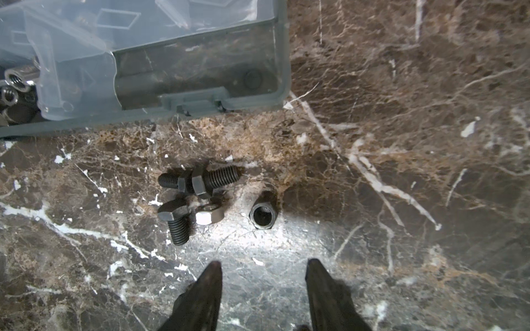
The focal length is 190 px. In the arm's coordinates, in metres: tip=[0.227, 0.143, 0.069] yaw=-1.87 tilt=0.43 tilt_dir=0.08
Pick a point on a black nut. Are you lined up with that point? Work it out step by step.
Black nut: at (262, 216)
Going straight down, the gripper lands at: (277, 224)
Offset right in the picture: about -0.012 m
Offset up in the picture: about 0.009 m
Picture right, in the arm's axes = (cos(yaw), sin(yaw)) = (cos(-1.87), sin(-1.87)) = (-0.295, -0.956)
Picture up, in the arm's axes = (-sin(yaw), cos(yaw)) = (0.956, -0.295)
Move = offset right * picture right + offset up * picture up = -0.012 * (-0.295, -0.956) + 0.009 * (0.956, -0.295) = (0.012, 0.009) m
Goal = tip + move = (0.227, 0.143) + (0.012, 0.009) = (0.239, 0.152) m
Distance to move = sqrt(0.012^2 + 0.009^2) = 0.015 m
Lined up (within 0.02 m)? 0.015 < 0.02, so yes
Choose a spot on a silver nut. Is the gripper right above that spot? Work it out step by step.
Silver nut: at (207, 214)
Going straight down, the gripper lands at: (277, 224)
Offset right in the picture: about -0.052 m
Offset up in the picture: about 0.012 m
Picture right, in the arm's axes = (cos(yaw), sin(yaw)) = (cos(-1.87), sin(-1.87)) = (-0.295, -0.956)
Picture up, in the arm's axes = (-sin(yaw), cos(yaw)) = (0.956, -0.295)
Move = offset right * picture right + offset up * picture up = -0.052 * (-0.295, -0.956) + 0.012 * (0.956, -0.295) = (0.027, 0.046) m
Goal = tip + move = (0.227, 0.143) + (0.027, 0.046) = (0.254, 0.189) m
Distance to move = sqrt(0.027^2 + 0.046^2) = 0.053 m
Lined up (within 0.02 m)? 0.053 >= 0.02, so no
